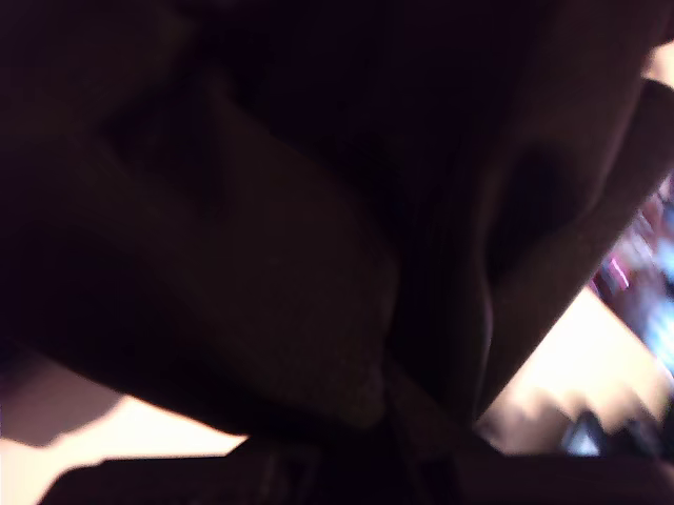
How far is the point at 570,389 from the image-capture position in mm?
682

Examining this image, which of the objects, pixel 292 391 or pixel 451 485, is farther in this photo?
pixel 292 391

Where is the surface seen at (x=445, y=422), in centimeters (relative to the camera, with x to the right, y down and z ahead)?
(1.8, 3.0, 8.9)

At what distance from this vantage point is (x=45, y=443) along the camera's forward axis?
21.4 centimetres

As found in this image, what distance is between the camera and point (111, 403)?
9.24 inches

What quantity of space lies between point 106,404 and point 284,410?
0.181 metres

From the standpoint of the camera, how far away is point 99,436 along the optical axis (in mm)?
231

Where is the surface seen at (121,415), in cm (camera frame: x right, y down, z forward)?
(-11.3, 7.6, 23.9)

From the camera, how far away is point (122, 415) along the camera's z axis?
239 mm

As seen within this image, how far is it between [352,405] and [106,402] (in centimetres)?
18.5

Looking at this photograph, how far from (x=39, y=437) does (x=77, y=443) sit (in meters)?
0.017

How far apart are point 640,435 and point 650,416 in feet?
0.146

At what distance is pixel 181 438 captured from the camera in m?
0.263

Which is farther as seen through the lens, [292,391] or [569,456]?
[292,391]

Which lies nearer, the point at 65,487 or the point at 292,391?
the point at 65,487

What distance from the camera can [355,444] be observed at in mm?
89

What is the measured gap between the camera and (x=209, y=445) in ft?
0.904

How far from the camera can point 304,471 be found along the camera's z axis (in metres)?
0.073

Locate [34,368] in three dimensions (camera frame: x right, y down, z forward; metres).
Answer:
(-0.136, 0.046, 0.207)

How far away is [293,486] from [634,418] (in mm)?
852
